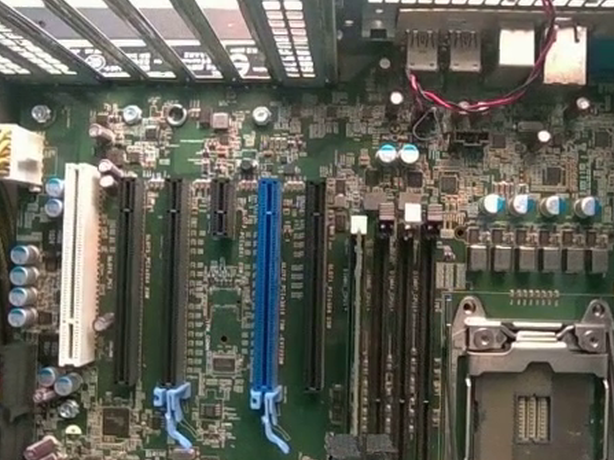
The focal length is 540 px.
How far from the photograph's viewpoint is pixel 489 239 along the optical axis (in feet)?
0.77

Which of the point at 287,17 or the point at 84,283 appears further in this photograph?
the point at 84,283

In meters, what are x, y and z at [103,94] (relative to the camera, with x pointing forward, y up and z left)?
(0.252, 0.062, 0.092)

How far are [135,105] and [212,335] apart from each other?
11.0 cm

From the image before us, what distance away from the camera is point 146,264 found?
24.6cm

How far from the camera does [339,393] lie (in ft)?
0.78

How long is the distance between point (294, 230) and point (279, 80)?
2.57 inches

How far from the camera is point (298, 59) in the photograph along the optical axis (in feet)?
0.69

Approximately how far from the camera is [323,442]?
0.774 feet

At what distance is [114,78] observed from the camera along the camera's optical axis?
0.803 ft

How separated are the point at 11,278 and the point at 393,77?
0.622ft

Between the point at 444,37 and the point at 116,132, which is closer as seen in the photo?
the point at 444,37

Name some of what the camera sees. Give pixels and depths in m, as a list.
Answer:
- processor socket (533, 409): 0.227 m

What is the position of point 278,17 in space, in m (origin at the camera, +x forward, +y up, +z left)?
(0.173, 0.067, 0.009)

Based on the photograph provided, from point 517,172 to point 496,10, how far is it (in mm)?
70

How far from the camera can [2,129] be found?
228 mm

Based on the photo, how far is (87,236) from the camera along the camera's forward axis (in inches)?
9.37
